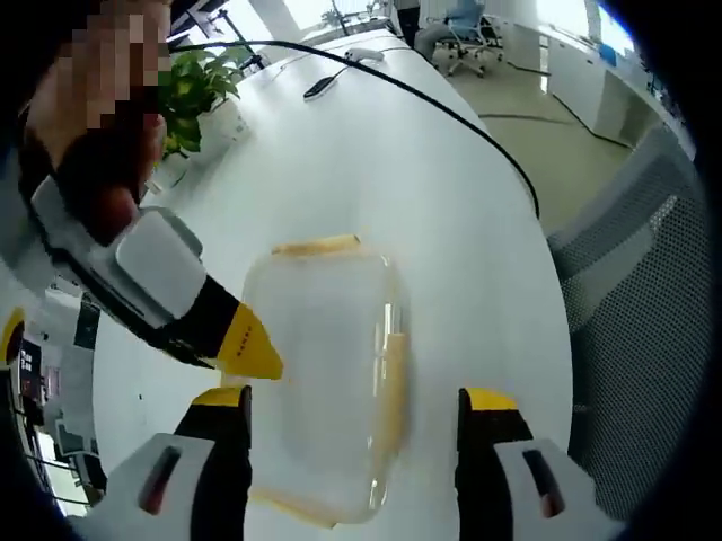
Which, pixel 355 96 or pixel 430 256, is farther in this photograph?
pixel 355 96

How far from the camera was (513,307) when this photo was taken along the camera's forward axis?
167mm

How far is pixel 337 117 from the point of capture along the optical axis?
0.360 meters

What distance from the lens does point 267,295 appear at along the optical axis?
0.799 ft

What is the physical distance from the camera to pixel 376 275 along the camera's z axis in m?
0.216

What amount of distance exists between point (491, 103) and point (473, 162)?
2.084 metres

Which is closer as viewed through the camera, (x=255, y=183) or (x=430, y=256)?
(x=430, y=256)

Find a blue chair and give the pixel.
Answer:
(465, 34)

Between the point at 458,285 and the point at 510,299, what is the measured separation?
4.8 centimetres

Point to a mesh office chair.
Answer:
[637, 304]

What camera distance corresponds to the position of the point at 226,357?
7.4cm

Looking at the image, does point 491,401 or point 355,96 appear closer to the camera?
point 491,401

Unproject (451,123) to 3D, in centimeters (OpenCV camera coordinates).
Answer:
(13.6, -22.6, 27.6)

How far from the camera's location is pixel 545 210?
96.5 cm

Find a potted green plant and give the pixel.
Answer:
[197,85]

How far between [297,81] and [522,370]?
2.986ft

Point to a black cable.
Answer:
(451, 113)

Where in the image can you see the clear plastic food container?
[327,372]

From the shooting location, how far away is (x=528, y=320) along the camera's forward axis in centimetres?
15.9

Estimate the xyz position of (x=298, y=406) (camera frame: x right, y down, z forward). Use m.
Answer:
(-0.054, 0.115, 0.187)

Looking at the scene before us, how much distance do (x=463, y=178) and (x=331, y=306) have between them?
19.6 centimetres

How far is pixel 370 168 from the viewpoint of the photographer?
0.904 ft
